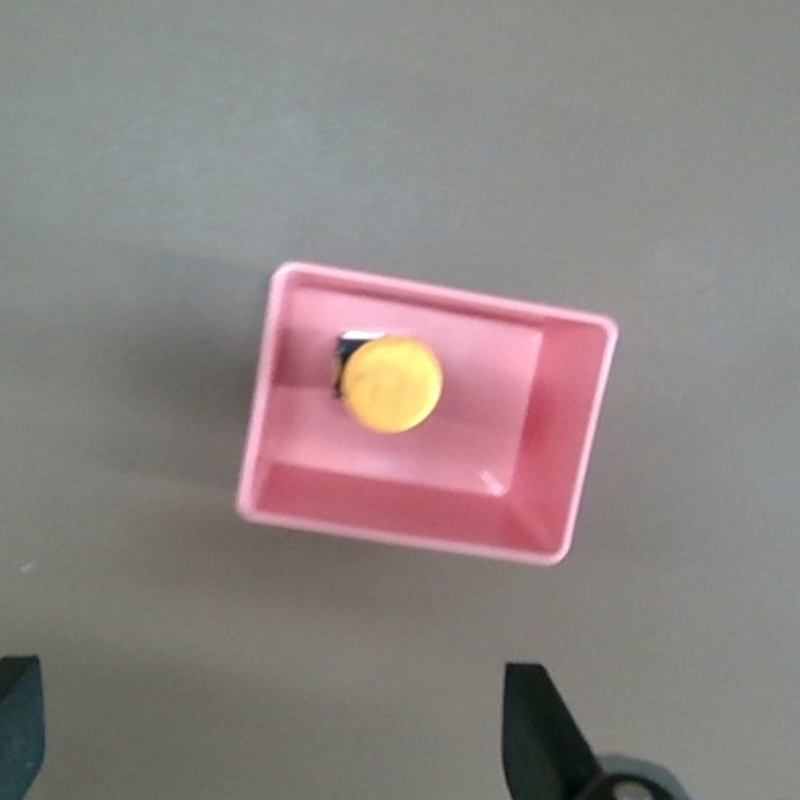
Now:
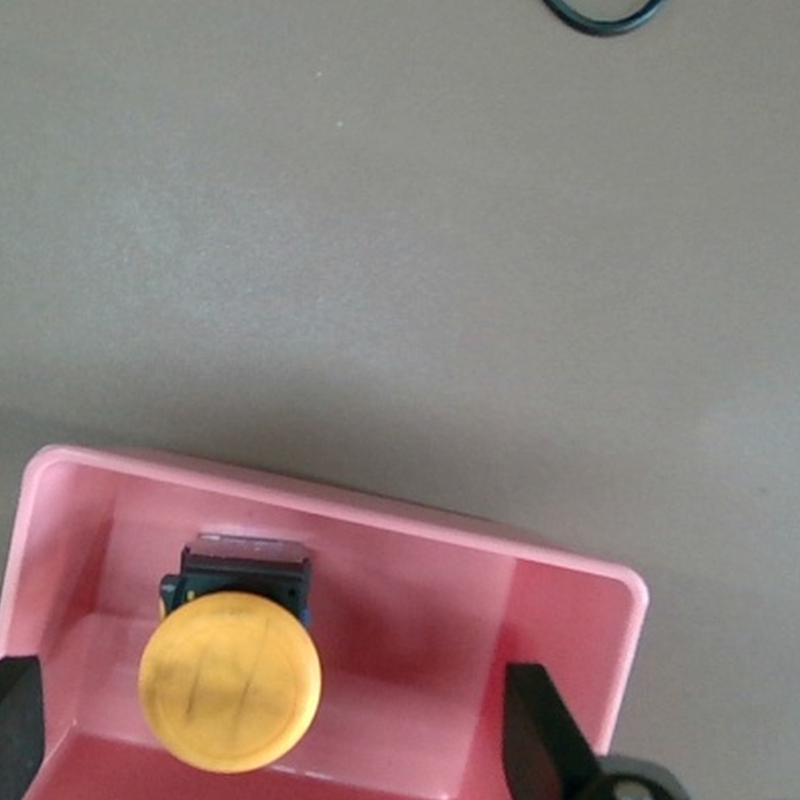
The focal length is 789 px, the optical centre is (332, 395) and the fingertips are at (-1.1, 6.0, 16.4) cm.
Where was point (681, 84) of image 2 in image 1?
[641, 24]
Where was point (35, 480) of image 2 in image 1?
[280, 281]
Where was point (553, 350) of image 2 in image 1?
[560, 204]
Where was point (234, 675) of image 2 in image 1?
[396, 375]
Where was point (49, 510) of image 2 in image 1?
[281, 303]
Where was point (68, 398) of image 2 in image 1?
[258, 251]
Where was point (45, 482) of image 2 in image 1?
[282, 284]
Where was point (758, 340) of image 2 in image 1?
[693, 193]
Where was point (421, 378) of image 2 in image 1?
[477, 226]
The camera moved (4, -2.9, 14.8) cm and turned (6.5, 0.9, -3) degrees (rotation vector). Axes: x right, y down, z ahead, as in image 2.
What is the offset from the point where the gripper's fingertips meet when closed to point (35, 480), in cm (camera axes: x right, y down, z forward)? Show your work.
Same point in image 1: (280, 281)
Lens distortion: small
Corrected for the turn = (280, 281) rotated by (-6.5, -0.9, 3) degrees = (272, 368)
Parallax in x = 272 - 35 = 237 px
Pixels from centre = 272 - 332 = -60 px
Depth = (focal length × move right - pixels from centre × move ahead) / parallax = (789 × 4 - (-60) × 14.8) / 237 = (3156 - (-888)) / 237 = 4044 / 237 = 17.1 cm
Right of the camera = (x - centre x) × depth / focal length = (35 - 332) × 17.1 / 789 = -6.4 cm
Down from the camera = (y - centre y) × depth / focal length = (480 - 395) × 17.1 / 789 = 1.8 cm
From the fingertips = (right, down, depth) - fingertips = (-6.4, 1.8, 17.1) - (-1.1, 6.0, 16.4) = (-5.3, -4.2, 0.7) cm
Between the fingers? no
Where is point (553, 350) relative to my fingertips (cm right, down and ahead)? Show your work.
Same point in image 1: (560, 204)
Lens distortion: small
Corrected for the turn = (560, 204) rotated by (-6.5, -0.9, 3) degrees = (549, 309)
Parallax in y = 309 - 350 = -41 px
Pixels from centre = 309 - 395 = -86 px
Depth = (focal length × move down - pixels from centre × move ahead) / parallax = (789 × (-2.9) - (-86) × 14.8) / (-41) = (-2288.1 - (-1272.8)) / (-41) = -1015.3 / (-41) = 24.8 cm
Right of the camera = (x - centre x) × depth / focal length = (553 - 332) × 24.8 / 789 = 6.9 cm
Down from the camera = (y - centre y) × depth / focal length = (350 - 395) × 24.8 / 789 = -1.4 cm
From the fingertips = (right, down, depth) - fingertips = (6.9, -1.4, 24.8) - (-1.1, 6.0, 16.4) = (8.0, -7.4, 8.4) cm
Between the fingers? no
